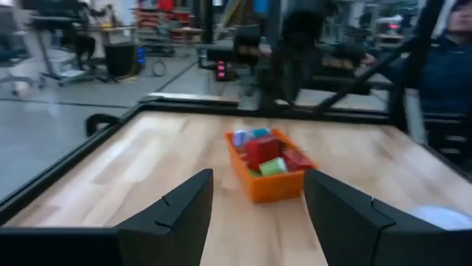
Operator: Which ways, and how much each, should the gripper shift so its fingertips land on the orange basket at pixel (267, 188)? Round it.
Robot: 0.03 m to the right, 0.14 m down and 0.21 m forward
